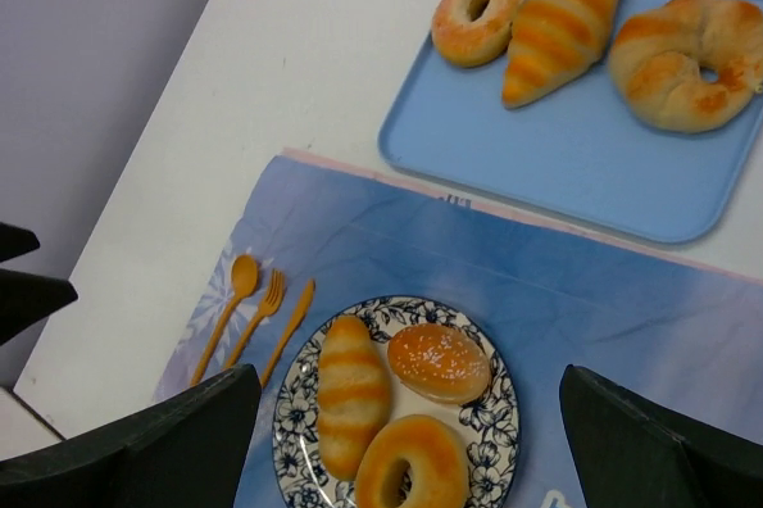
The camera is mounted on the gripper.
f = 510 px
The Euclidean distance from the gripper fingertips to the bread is 37.3cm.
